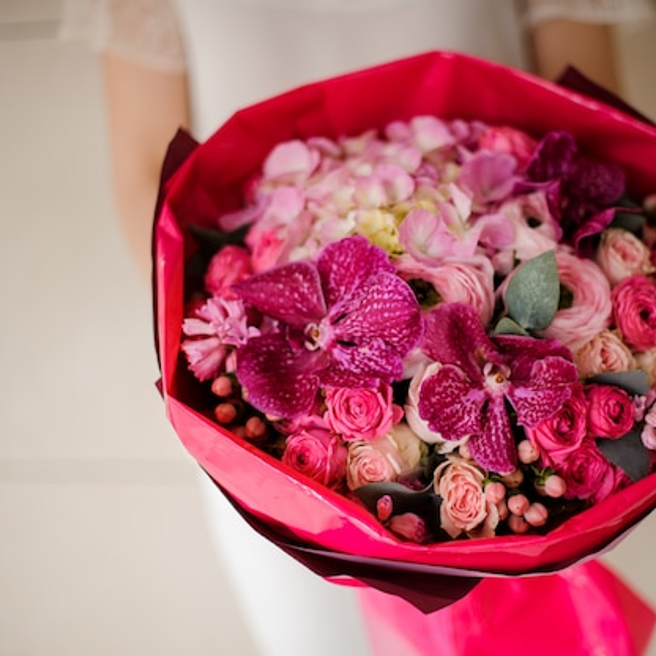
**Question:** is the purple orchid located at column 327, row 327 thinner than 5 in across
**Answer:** yep

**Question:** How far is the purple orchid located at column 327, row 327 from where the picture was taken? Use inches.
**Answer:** In camera coordinates, the purple orchid located at column 327, row 327 has a depth of 20 in.

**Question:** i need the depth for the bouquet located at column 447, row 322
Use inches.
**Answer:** The camera is separated from the bouquet located at column 447, row 322 by 19 in.

